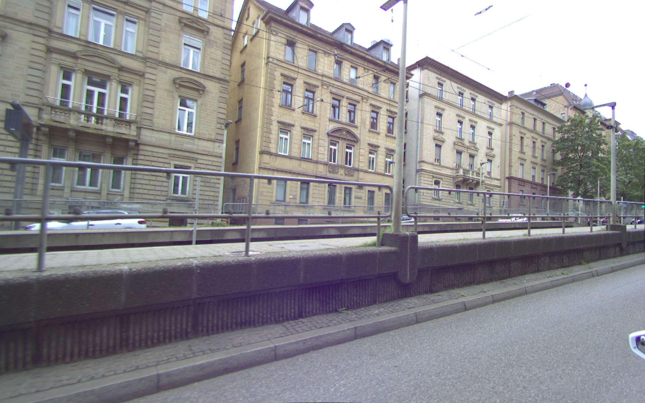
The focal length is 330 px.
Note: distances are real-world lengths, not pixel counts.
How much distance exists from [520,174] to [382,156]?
2550cm

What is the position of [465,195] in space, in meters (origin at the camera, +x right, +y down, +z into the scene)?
(15.93, -0.89, 37.53)

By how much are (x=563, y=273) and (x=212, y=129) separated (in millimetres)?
20368

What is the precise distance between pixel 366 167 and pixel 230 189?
39.6 ft

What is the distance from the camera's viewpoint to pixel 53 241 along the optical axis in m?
8.84

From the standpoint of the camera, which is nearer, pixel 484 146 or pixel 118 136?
pixel 118 136

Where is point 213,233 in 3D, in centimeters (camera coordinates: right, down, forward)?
(-378, 96, 1121)

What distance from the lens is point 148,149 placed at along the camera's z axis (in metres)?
19.7

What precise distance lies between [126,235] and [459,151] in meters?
35.3

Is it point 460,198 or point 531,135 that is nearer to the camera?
point 460,198

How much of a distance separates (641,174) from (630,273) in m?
54.6

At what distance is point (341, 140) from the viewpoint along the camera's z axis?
27757 millimetres

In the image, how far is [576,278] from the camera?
7056 millimetres

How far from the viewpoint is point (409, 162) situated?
3470cm

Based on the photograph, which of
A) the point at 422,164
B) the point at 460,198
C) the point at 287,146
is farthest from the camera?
the point at 460,198

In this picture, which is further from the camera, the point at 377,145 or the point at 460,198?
the point at 460,198

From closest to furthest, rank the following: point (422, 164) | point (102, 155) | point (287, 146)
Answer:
point (102, 155) < point (287, 146) < point (422, 164)

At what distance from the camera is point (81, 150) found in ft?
61.0

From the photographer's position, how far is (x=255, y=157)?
2440 cm

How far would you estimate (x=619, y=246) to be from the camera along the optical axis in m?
10.5

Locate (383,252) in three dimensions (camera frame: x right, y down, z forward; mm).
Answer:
(817, 657, 4629)

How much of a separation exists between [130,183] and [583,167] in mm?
50974

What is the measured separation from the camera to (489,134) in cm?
4080
